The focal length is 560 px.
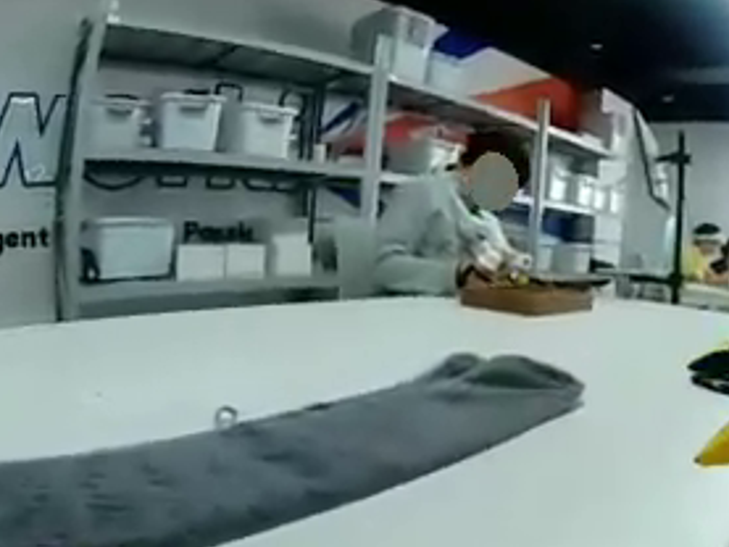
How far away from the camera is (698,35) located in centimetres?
372.0

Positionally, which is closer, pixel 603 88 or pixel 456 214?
pixel 456 214

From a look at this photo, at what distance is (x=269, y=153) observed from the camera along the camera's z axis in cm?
251.9

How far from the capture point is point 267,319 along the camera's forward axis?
1171mm

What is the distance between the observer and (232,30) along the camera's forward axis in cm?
291.2

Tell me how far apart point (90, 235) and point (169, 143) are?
548 mm

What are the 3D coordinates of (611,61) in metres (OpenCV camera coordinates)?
(2.167, -2.047, 4.576)

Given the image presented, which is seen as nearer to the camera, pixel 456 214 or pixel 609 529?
pixel 609 529

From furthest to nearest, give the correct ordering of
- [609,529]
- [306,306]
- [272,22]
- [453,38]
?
[453,38] > [272,22] > [306,306] > [609,529]

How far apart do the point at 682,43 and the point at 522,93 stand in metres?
1.501

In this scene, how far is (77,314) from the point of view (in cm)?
211.2

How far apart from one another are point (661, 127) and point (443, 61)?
367.1 cm

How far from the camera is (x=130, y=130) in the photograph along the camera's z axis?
2.233m

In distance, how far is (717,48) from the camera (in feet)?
12.794

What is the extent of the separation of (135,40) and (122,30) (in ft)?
0.556

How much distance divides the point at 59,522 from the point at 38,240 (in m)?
2.525

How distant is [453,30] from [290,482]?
4327 millimetres

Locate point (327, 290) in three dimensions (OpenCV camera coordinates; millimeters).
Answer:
(-198, 88, 2990)

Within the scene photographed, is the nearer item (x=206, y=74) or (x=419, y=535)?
(x=419, y=535)

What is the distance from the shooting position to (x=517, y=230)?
3897 mm

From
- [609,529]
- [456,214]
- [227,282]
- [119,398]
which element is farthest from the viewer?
[227,282]

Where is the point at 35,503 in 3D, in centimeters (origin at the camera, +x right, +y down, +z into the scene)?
(-23.6, 14.1, 31.1)

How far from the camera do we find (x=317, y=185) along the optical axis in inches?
132.11
